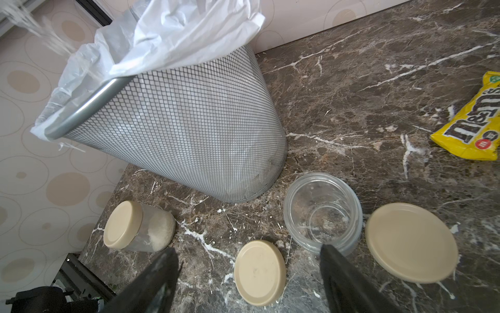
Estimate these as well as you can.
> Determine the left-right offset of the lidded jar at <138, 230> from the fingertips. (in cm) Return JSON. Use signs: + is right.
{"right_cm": -21.2}
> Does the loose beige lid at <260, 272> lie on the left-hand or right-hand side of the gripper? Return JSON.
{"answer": "right"}
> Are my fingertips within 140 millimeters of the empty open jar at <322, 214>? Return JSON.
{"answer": false}
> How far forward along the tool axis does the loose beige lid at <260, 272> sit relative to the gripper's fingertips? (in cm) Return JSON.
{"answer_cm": 10.3}
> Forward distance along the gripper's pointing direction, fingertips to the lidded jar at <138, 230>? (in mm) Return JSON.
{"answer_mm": 172}
